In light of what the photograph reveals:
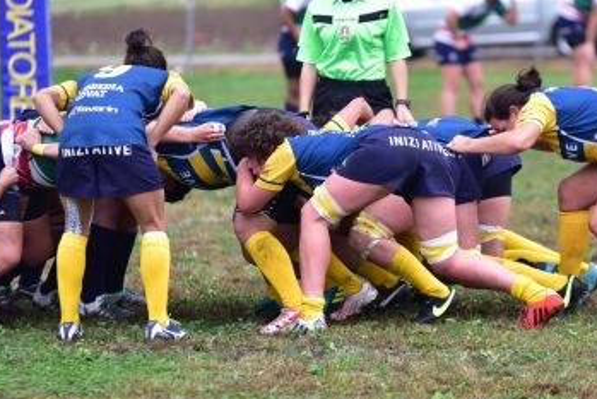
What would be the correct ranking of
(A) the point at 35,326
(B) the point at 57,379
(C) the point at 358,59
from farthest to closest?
(C) the point at 358,59, (A) the point at 35,326, (B) the point at 57,379

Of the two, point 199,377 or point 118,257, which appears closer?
point 199,377

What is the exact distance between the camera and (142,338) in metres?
14.5

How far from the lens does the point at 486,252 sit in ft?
56.5

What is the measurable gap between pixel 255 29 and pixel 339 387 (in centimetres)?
4827

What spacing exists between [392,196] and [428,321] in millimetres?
812

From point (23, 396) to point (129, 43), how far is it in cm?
381

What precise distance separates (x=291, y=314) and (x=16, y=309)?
2.08 meters

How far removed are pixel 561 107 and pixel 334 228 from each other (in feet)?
4.47

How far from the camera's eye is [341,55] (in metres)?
18.6

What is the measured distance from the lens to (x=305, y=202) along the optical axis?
15.7m

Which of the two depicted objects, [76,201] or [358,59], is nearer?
[76,201]

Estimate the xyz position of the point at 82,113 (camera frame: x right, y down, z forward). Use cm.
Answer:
(-101, -40, 1439)

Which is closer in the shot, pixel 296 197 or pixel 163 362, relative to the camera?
pixel 163 362

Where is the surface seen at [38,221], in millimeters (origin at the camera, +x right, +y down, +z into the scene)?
(-1326, 113, 15643)

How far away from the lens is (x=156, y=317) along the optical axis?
14465 millimetres

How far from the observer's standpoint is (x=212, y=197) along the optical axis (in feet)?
83.5

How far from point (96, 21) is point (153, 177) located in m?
31.6

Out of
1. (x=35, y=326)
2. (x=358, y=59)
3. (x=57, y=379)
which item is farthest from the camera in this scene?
(x=358, y=59)

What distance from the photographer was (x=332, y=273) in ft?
52.9

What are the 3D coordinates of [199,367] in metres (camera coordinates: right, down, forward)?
(-0.42, 0.72, 13.10)

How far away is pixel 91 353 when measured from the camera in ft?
44.5

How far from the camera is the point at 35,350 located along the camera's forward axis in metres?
13.7
